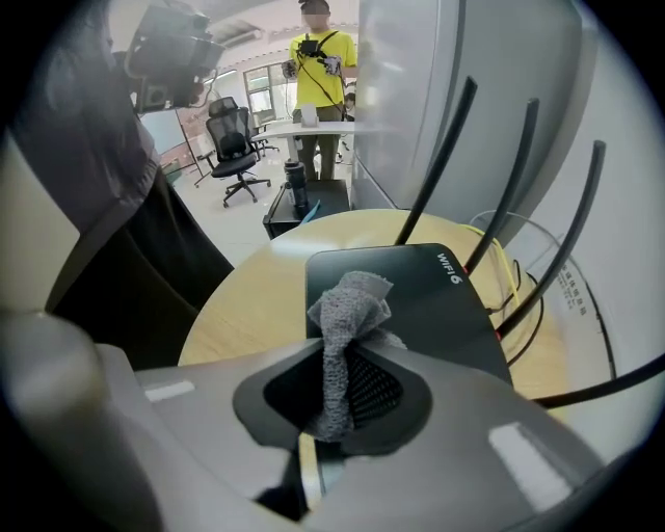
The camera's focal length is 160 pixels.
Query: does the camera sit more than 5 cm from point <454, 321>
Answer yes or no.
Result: yes
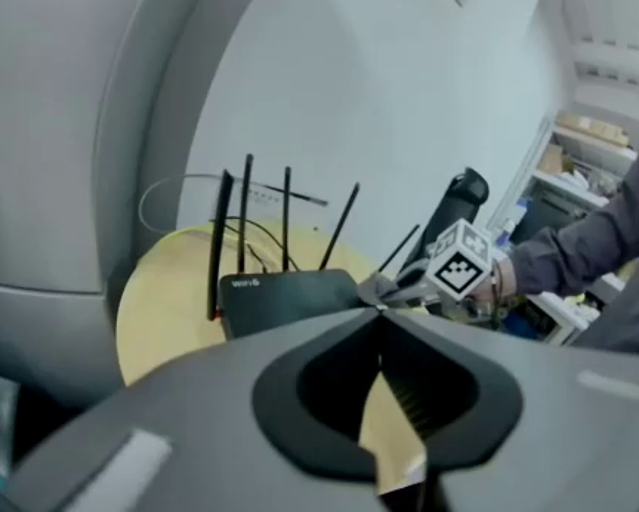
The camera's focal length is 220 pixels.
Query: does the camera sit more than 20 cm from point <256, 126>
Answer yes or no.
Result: yes
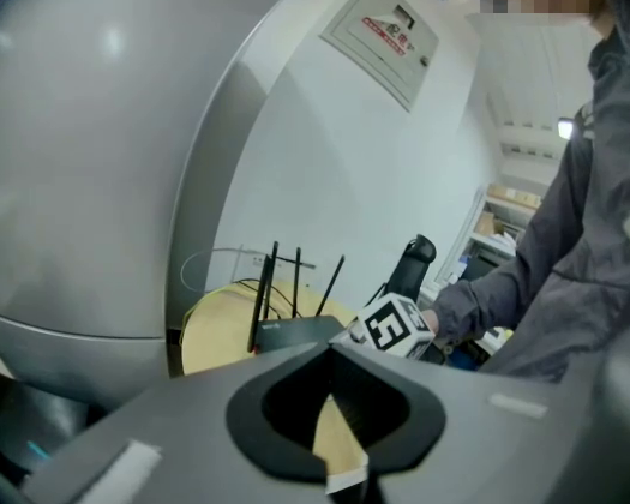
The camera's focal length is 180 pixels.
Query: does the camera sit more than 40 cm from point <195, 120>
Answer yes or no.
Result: no
